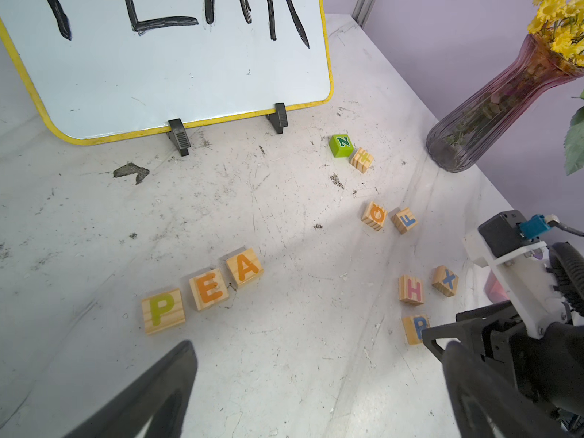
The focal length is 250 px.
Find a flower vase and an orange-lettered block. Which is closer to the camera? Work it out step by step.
Flower vase: pixel (461, 137), depth: about 45.3 cm
Orange-lettered block: pixel (244, 263), depth: about 26.2 cm
Depths: 26.2 < 45.3
Closer to the camera: orange-lettered block
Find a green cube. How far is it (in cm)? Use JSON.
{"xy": [341, 146], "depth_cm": 38.7}
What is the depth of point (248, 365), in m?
0.237
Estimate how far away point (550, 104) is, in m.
0.478
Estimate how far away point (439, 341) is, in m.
0.262
